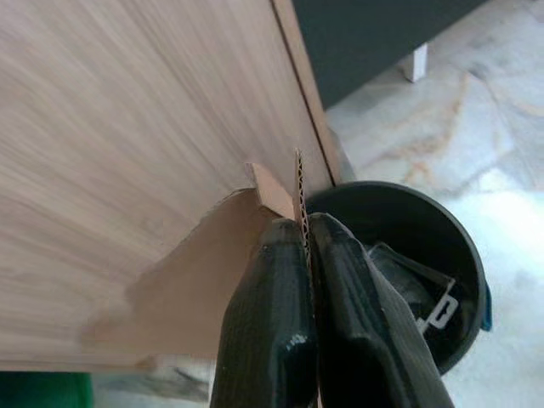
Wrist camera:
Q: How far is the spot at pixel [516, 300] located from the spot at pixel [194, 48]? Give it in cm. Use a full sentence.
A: Between the spot at pixel [516, 300] and the spot at pixel [194, 48], the distance is 69.2 centimeters.
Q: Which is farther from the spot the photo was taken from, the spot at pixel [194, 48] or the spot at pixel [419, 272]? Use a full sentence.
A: Of the spot at pixel [194, 48] and the spot at pixel [419, 272], the one sitting further away is the spot at pixel [419, 272].
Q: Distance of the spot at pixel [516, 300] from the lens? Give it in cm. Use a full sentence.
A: The spot at pixel [516, 300] appears at a camera distance of 63.2 centimeters.
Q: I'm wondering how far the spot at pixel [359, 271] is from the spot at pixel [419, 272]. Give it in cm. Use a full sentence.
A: The vector from the spot at pixel [419, 272] to the spot at pixel [359, 271] has a length of 58.4 centimeters.
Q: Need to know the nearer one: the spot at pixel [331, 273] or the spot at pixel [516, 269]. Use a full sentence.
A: Of the spot at pixel [331, 273] and the spot at pixel [516, 269], the camera is closer to the spot at pixel [331, 273].
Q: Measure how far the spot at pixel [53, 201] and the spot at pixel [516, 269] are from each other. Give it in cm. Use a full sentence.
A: The spot at pixel [53, 201] and the spot at pixel [516, 269] sit about 76.2 centimeters from each other.
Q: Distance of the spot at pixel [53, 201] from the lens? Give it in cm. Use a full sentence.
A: The picture puts the spot at pixel [53, 201] at a depth of 32.9 centimeters.
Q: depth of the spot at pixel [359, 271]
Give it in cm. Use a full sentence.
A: The distance from the camera to the spot at pixel [359, 271] is 6.6 centimeters.
